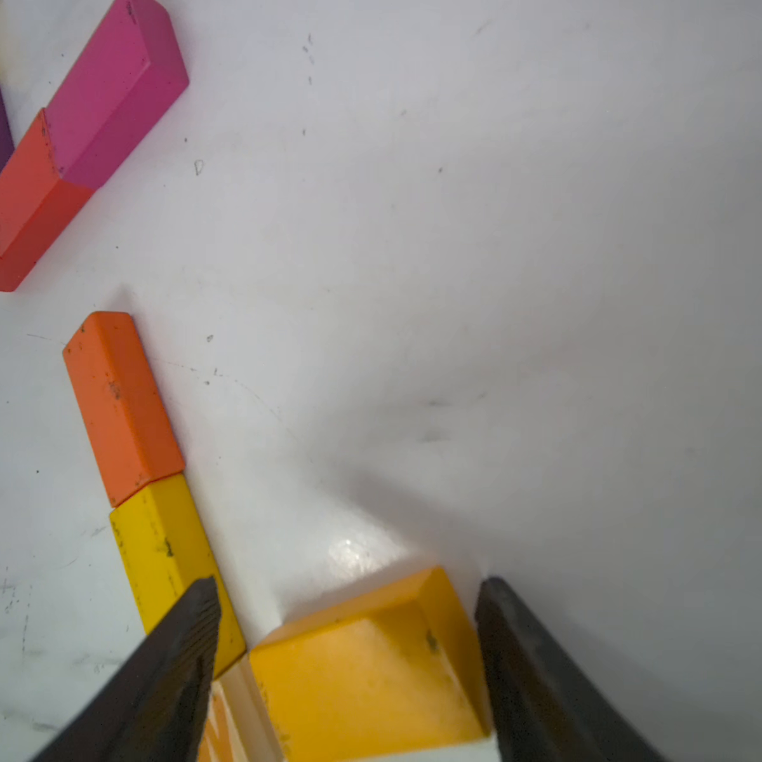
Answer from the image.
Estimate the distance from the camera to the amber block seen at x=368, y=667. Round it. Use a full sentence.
The range from the camera to the amber block seen at x=368, y=667 is 0.10 meters.
